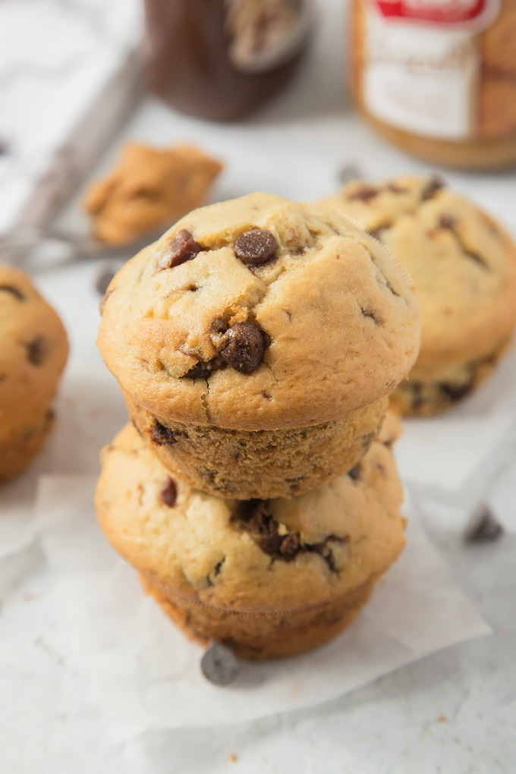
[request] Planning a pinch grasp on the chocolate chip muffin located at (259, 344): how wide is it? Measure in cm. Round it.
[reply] 7 cm
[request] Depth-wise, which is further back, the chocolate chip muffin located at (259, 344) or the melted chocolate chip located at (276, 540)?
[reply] The melted chocolate chip
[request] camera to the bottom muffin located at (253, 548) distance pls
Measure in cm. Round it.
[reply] 30 cm
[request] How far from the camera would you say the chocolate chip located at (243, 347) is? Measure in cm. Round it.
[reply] 26 cm
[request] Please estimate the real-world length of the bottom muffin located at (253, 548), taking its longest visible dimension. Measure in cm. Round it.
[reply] 8 cm
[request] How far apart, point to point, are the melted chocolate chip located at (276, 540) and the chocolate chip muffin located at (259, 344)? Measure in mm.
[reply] 64 mm
